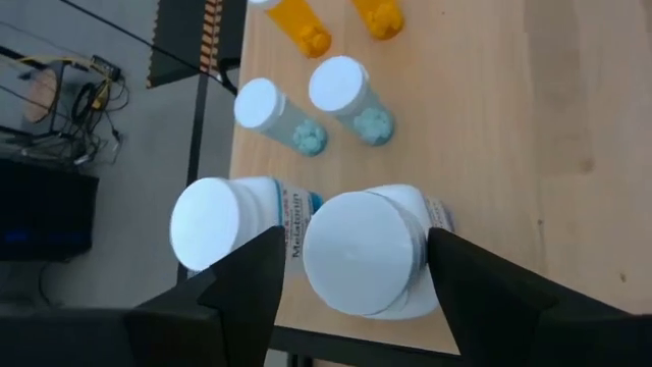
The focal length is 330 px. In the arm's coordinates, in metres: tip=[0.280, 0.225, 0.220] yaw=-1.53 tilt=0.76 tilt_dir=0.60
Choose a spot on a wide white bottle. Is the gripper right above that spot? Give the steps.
Wide white bottle: pixel (362, 250)
Spot straight below the gripper: (359, 244)
Error right in the picture: about 0.004 m
Error up in the picture: about -0.003 m
Picture right, in the arm's axes = (cos(yaw), sin(yaw)) = (cos(-1.53), sin(-1.53)) = (0.041, -0.999)
Picture up, in the arm's axes = (-sin(yaw), cos(yaw)) = (0.999, 0.041)
Move = error right * picture right + error up * picture up = 0.004 * (0.041, -0.999) + (-0.003) * (0.999, 0.041) = (-0.003, -0.004) m
New position = tip + move = (0.280, 0.225) + (-0.003, -0.004) = (0.277, 0.221) m
Distance to move = sqrt((-0.003)^2 + (-0.004)^2) = 0.005 m
Lined up (within 0.02 m)? 0.005 < 0.02, so yes
